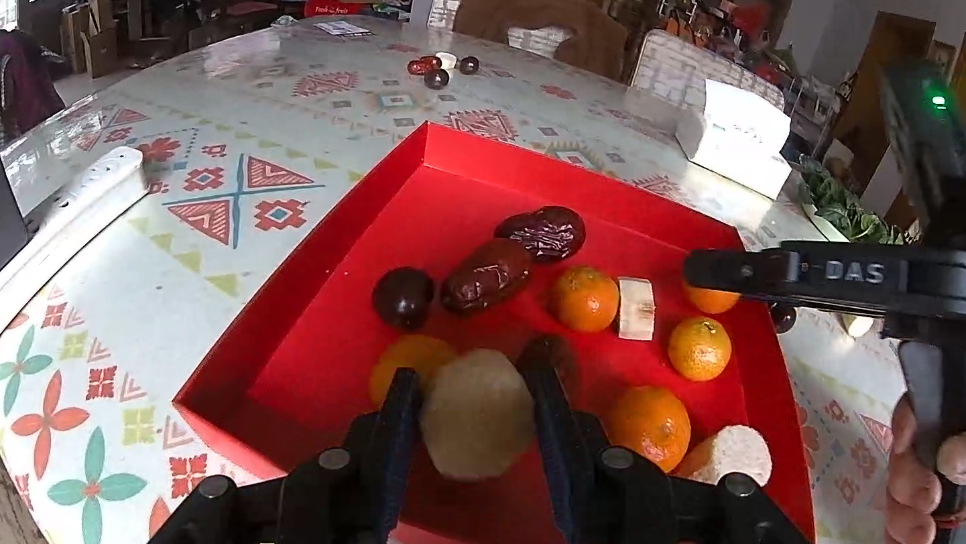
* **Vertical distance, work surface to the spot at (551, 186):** 1.6 centimeters
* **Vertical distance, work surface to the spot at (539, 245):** 2.1 centimeters
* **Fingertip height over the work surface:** 3.6 centimeters
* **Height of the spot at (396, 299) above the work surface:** 2.2 centimeters
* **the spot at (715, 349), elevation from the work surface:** 2.8 centimeters
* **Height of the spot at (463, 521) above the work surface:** 0.0 centimeters
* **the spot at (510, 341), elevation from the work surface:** 0.0 centimeters
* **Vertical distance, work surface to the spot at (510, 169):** 1.8 centimeters
